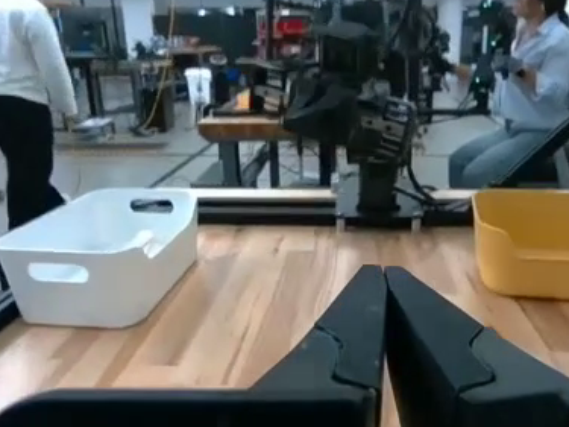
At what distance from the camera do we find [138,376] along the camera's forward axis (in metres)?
0.417

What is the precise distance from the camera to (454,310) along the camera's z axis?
0.079m

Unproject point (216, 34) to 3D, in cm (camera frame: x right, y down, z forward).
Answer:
(-65.0, -174.3, 484.5)

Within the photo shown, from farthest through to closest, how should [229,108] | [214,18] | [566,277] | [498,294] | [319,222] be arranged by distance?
1. [214,18]
2. [229,108]
3. [319,222]
4. [498,294]
5. [566,277]

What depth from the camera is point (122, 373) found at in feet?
1.388

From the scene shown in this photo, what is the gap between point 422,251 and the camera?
2.015 feet

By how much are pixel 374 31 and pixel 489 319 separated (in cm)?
30.6

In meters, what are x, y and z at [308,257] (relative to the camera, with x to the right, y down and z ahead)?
(0.032, 0.055, 0.618)

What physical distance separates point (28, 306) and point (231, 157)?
1424mm

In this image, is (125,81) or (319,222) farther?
(125,81)

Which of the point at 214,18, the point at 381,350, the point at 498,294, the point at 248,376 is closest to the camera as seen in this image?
the point at 381,350

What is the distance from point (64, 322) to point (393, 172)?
440 millimetres

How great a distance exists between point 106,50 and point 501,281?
17.275 ft

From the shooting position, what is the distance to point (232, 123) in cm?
173.4

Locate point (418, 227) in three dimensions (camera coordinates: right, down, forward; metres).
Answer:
(0.189, 0.019, 0.679)

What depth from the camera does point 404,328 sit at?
0.265ft

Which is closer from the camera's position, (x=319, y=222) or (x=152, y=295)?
(x=152, y=295)

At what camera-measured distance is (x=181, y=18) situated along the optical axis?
490.4cm

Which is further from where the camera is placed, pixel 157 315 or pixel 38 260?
pixel 157 315

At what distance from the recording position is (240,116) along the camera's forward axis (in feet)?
6.043

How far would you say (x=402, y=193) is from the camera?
69.9 cm

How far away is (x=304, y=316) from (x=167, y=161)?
426.7cm

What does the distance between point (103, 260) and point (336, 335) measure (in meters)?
0.420
